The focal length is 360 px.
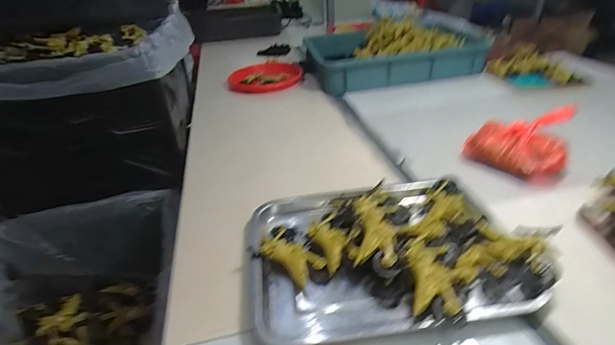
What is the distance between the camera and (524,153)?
626mm

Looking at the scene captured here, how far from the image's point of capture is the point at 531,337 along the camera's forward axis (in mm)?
386

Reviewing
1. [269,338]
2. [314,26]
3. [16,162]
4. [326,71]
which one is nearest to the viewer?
[269,338]

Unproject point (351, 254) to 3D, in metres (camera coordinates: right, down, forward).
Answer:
(0.058, 0.107, 0.467)

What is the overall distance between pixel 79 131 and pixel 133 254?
27.9 centimetres

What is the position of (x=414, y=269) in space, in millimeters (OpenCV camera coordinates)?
(128, 116, 427)

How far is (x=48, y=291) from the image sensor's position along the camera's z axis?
79.2 centimetres

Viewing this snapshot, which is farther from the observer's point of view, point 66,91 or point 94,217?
point 94,217

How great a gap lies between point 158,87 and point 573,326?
0.72 metres

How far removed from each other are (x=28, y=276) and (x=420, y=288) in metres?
0.82

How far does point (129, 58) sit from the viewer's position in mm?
624

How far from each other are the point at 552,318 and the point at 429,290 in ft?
0.47

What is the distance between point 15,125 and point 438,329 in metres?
0.75

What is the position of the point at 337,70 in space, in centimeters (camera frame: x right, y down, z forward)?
(8.4, -28.8, 100.6)

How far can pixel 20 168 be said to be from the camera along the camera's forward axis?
0.70 meters

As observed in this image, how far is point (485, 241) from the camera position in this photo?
0.48 m

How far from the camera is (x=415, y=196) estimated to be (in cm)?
58.7

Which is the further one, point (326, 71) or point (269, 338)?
point (326, 71)

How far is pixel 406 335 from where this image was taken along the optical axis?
387 mm

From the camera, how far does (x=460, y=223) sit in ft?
1.67

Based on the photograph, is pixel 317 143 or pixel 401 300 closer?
pixel 401 300

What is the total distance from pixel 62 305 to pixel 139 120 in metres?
0.44

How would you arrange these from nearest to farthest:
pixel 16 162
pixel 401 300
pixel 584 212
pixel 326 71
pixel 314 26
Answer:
pixel 401 300 → pixel 584 212 → pixel 16 162 → pixel 326 71 → pixel 314 26
